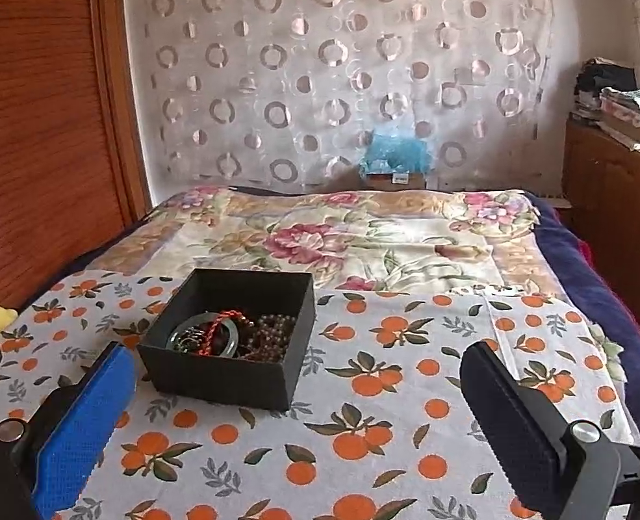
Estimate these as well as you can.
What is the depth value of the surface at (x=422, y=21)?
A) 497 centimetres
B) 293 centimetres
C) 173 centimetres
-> C) 173 centimetres
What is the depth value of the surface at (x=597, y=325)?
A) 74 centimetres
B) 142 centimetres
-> A) 74 centimetres
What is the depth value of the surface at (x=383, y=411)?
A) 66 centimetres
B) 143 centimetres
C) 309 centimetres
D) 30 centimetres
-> D) 30 centimetres
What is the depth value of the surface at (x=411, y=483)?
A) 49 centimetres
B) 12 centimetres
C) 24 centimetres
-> C) 24 centimetres
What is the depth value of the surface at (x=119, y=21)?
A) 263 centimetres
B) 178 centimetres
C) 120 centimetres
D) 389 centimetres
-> B) 178 centimetres
